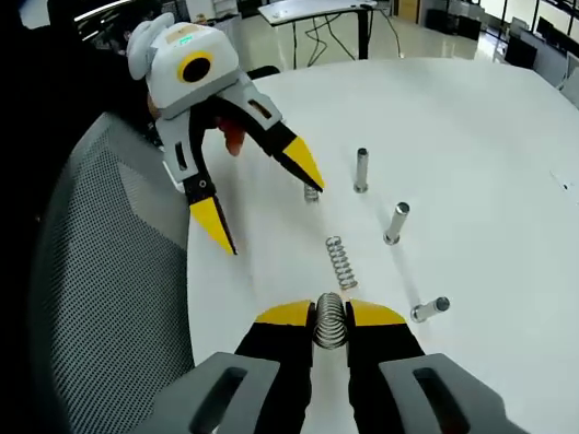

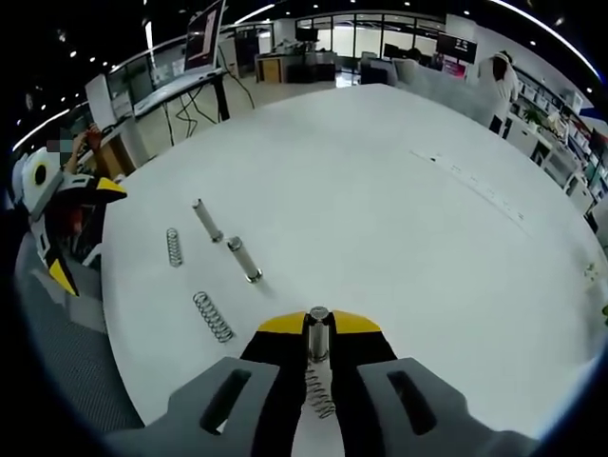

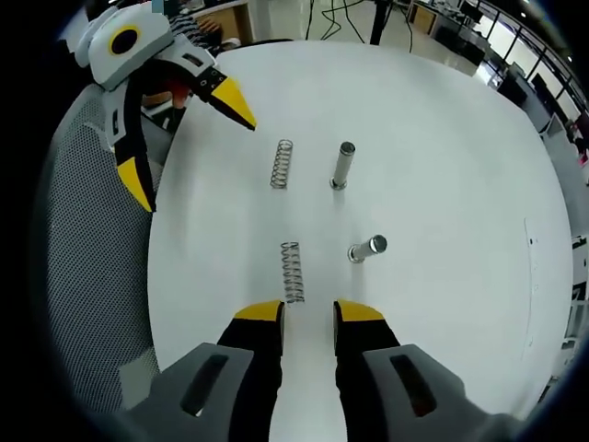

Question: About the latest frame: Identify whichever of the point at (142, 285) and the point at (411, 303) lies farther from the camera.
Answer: point at (142, 285)

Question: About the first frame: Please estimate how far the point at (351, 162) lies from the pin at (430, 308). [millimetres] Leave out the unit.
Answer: 207

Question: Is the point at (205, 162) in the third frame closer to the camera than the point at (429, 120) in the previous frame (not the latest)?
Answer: yes

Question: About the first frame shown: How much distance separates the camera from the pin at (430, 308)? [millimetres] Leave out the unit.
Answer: 137

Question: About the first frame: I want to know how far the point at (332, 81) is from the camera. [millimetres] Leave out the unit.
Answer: 416

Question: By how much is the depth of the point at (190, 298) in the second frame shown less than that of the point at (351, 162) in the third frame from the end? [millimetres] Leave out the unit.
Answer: 115

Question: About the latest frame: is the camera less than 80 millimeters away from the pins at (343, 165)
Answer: no

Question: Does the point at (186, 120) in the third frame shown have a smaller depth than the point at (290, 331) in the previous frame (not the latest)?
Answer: no

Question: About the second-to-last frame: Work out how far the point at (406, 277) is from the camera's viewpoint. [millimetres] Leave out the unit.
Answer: 182

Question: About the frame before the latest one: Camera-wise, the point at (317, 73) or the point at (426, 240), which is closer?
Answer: point at (426, 240)

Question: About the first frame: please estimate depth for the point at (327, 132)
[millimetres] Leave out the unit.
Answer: 328

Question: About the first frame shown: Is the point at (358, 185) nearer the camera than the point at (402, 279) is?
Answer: no

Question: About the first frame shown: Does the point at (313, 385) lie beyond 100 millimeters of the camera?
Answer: yes

